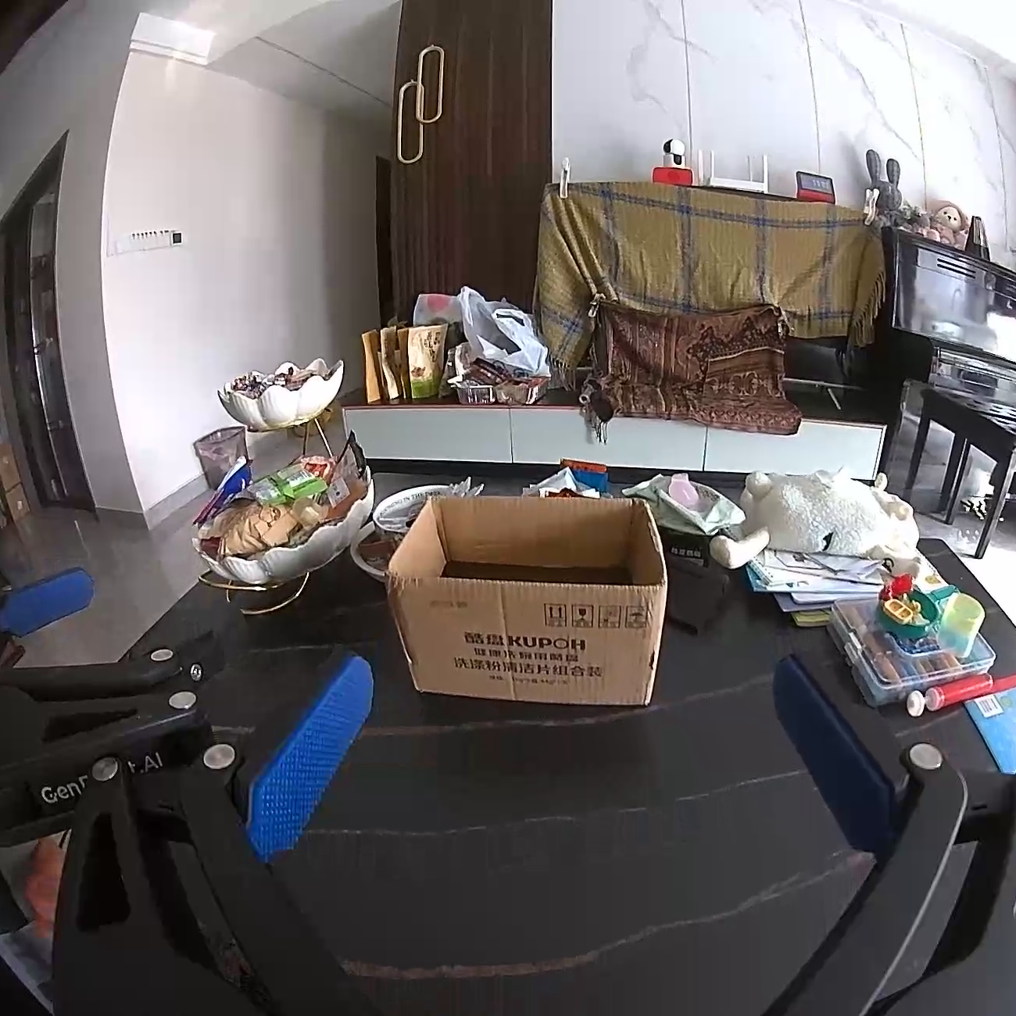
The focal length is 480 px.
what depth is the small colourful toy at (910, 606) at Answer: 44.6 centimetres
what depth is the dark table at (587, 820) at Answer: 32.8 centimetres
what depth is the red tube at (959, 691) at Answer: 37.2 centimetres
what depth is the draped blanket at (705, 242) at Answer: 143.1 centimetres
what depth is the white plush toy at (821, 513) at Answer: 57.8 centimetres
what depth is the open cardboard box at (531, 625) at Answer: 38.9 centimetres
